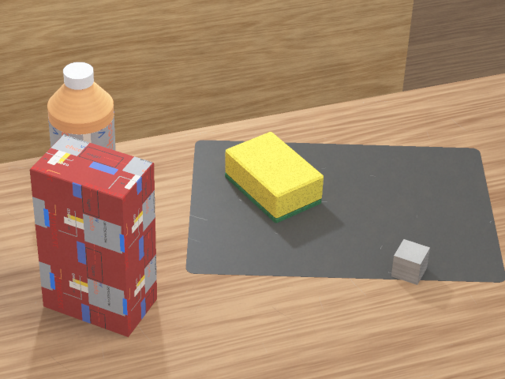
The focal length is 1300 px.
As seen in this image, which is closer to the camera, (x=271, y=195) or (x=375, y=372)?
(x=375, y=372)

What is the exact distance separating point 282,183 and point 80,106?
0.220 meters

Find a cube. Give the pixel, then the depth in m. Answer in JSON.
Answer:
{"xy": [410, 261], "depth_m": 1.264}

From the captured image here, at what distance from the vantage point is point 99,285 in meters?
1.184

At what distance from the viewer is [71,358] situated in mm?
1188

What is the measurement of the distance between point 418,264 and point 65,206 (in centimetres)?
35.2

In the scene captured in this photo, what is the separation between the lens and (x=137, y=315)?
1216mm

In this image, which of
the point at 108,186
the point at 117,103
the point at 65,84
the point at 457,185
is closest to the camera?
the point at 108,186

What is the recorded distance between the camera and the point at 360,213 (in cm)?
136.0

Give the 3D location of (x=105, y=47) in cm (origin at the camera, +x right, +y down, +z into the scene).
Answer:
(-19.5, -18.7, 171.7)

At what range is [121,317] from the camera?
119.7 centimetres

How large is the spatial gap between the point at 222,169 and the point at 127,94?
1.326 ft

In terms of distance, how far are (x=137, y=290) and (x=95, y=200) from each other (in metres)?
0.118

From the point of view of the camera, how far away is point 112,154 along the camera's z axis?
115.2 centimetres

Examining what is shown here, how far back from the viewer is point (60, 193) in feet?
3.723

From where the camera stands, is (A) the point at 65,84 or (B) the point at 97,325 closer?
(B) the point at 97,325

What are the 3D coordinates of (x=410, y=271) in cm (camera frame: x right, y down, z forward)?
(15.5, 8.0, 127.1)

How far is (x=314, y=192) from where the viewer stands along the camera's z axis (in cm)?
135.2
